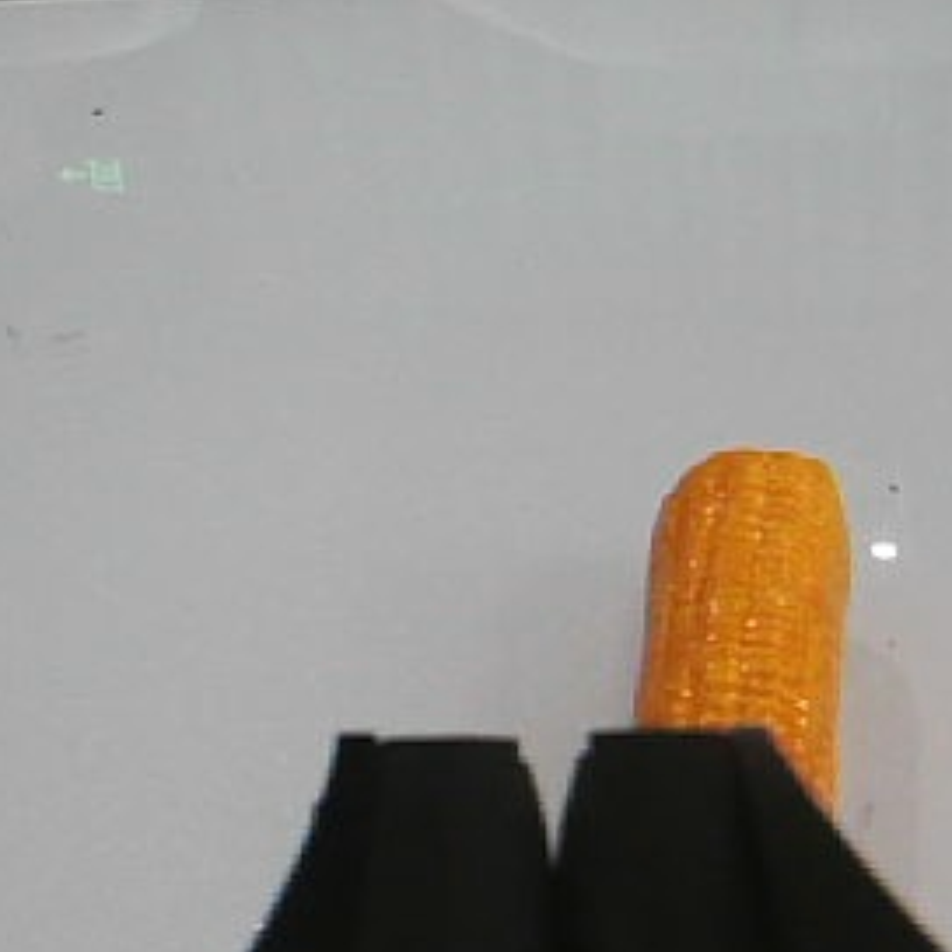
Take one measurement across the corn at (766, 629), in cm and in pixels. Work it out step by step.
True size ~ 3.9 cm
Edge pixels: (649, 623), (844, 634)
Size in the image = sqrt((844 - 649)**2 + (634 - 623)**2) = 195 px
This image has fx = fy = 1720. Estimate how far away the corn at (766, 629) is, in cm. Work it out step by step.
Distance from the camera = focal length * true size / size in the image = 1720 * 3.9 / 195 = 34.4 cm
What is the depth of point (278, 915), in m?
0.096
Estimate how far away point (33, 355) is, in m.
0.556
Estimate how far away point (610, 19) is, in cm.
79.6
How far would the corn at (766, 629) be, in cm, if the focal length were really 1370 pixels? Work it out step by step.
Distance from the camera = focal length * true size / size in the image = 1370 * 3.9 / 195 = 27.4 cm
